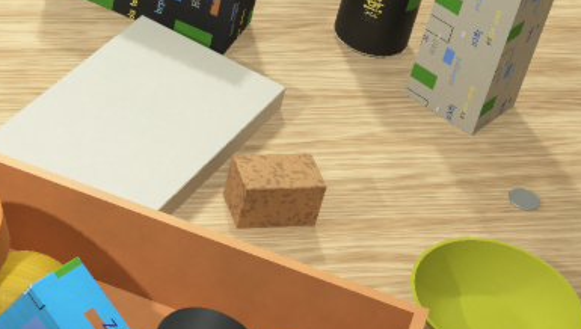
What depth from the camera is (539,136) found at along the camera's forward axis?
142.7cm

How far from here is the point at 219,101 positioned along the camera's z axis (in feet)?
4.363

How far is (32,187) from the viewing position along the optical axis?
114.4cm

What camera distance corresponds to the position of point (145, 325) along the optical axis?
115.3 centimetres

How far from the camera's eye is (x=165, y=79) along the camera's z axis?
52.64 inches
